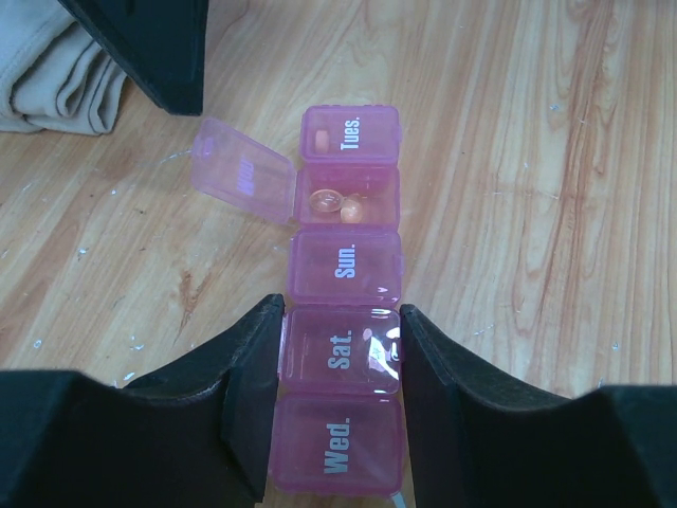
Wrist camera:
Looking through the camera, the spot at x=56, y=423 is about 3.6 cm away.
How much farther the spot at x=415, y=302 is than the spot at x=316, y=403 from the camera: 3.5 cm.
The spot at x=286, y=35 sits 21.8 cm from the camera.
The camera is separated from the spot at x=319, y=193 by 16.3 cm.
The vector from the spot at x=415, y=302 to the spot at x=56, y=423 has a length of 13.7 cm.
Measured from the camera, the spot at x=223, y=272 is 16.8 cm away.
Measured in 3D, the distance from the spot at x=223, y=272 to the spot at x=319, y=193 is 5.1 cm.
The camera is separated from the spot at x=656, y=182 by 18.0 cm.
